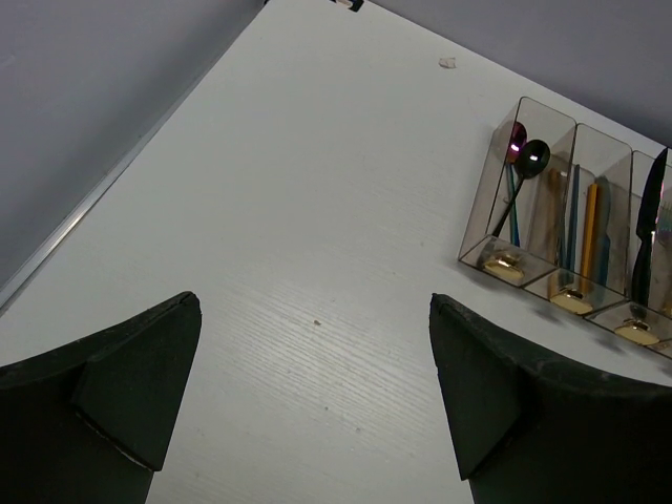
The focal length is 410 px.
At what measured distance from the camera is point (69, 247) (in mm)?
389

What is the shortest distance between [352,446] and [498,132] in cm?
43.2

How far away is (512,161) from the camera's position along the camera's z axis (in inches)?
21.08

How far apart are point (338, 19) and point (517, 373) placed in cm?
62.9

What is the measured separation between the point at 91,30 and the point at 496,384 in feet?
1.436

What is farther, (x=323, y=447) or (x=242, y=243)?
(x=242, y=243)

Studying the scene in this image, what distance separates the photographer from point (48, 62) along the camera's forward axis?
1.117 feet

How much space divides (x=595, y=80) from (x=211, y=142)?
1.821 feet

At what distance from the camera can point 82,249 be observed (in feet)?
1.282

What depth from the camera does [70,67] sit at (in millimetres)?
363

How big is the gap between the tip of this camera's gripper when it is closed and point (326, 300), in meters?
0.268

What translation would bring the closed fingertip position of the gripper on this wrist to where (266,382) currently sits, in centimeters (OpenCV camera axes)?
(-5.1, 9.8, 22.5)

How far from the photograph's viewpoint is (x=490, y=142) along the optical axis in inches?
21.70

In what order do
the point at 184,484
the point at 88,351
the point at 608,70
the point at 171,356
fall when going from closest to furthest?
the point at 88,351 < the point at 171,356 < the point at 184,484 < the point at 608,70

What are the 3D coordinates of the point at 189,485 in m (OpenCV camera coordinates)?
(-0.113, 0.186, 0.331)

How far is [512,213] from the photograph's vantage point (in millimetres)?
504

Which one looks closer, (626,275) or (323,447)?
(323,447)

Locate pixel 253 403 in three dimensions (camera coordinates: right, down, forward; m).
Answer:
(-0.066, 0.131, 0.365)

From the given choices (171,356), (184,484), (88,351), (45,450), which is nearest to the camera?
(45,450)

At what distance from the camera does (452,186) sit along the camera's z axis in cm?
50.7

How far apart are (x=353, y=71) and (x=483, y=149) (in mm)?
203

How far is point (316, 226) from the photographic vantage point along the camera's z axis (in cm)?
44.8

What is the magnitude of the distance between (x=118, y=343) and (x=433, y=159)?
1.584ft

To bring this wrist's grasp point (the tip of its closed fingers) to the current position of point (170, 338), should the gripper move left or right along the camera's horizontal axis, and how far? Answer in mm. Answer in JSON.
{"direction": "left", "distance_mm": 42}

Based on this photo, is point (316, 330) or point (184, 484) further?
point (316, 330)

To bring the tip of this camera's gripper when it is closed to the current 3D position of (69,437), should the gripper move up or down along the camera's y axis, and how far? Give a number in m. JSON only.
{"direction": "down", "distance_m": 0.017}

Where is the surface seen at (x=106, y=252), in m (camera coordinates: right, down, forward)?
(-0.213, -0.003, 0.393)
